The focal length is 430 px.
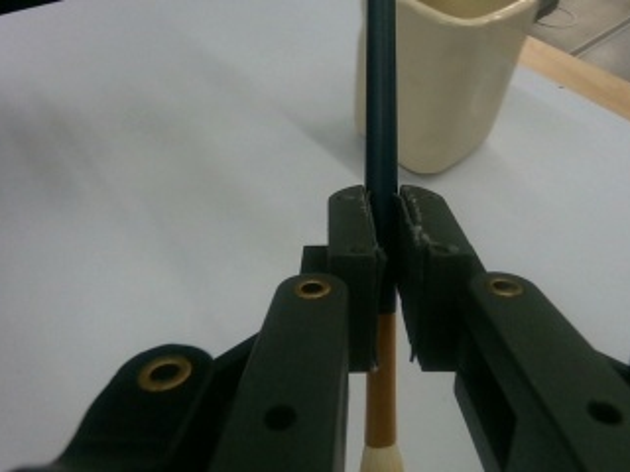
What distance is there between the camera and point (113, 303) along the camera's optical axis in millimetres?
236

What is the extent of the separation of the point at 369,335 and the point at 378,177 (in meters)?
0.042

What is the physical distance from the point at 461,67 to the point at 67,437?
256 mm

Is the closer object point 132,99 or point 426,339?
point 426,339

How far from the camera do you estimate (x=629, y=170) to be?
0.964 feet

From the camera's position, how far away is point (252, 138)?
0.316m

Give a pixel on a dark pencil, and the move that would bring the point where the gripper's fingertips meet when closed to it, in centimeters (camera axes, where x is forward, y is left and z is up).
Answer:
(378, 109), offset (-0.2, 0.2, 3.9)

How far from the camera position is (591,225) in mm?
262

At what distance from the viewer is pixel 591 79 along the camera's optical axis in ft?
1.319

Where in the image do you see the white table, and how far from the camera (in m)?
(132,197), 0.283 m

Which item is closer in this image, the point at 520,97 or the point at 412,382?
the point at 412,382

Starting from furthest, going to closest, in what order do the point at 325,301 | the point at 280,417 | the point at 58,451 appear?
the point at 58,451, the point at 325,301, the point at 280,417

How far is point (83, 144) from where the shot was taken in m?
0.315

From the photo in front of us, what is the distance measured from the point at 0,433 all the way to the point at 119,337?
0.190 feet

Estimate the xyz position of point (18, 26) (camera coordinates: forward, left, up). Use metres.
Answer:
(0.418, 0.272, 0.194)

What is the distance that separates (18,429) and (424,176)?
0.846 ft

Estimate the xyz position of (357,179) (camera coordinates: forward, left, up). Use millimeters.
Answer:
(290, -29, 38)

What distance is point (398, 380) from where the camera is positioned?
0.675ft

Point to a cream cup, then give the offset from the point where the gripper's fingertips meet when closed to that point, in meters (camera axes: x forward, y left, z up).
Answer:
(451,73), offset (0.109, -0.054, 0.092)

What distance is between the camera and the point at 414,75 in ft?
0.767
